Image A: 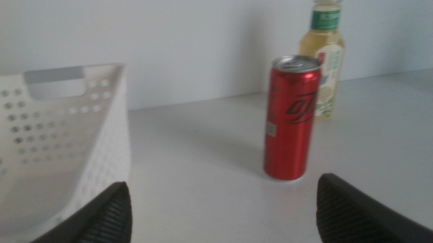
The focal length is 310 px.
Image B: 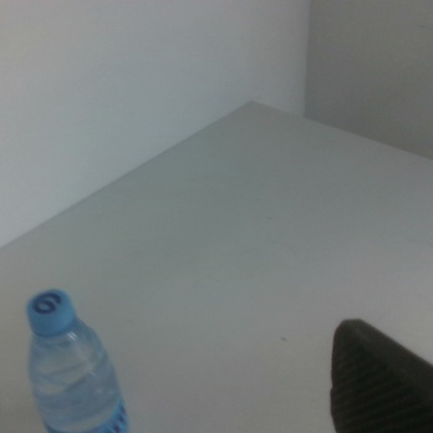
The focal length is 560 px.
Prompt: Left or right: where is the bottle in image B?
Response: left

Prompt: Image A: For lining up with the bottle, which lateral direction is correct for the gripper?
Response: right

